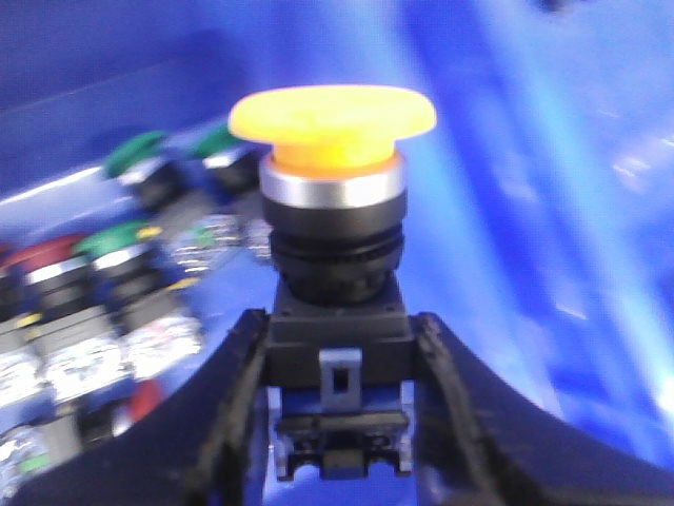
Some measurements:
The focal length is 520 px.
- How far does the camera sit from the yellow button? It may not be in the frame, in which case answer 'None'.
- 0.090 metres
